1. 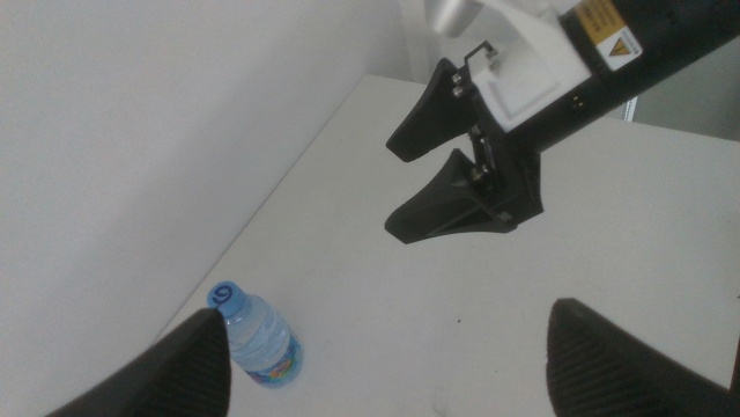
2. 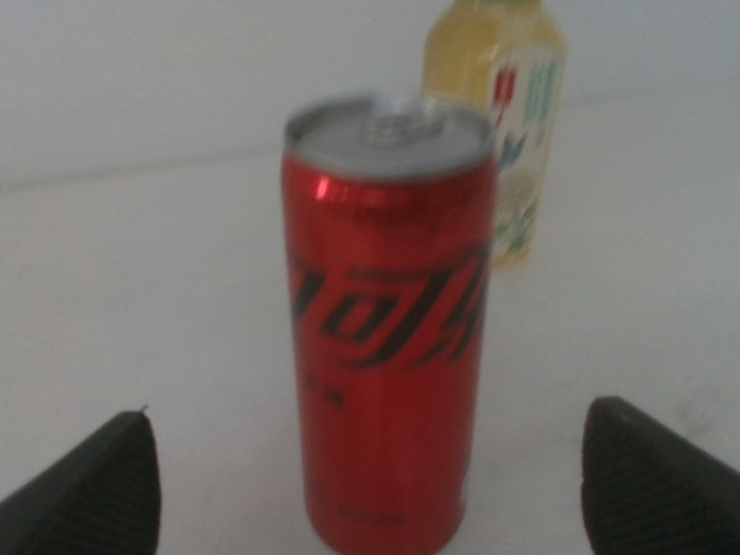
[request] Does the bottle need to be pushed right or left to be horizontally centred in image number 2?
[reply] Left
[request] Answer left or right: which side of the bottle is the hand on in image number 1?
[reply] Right
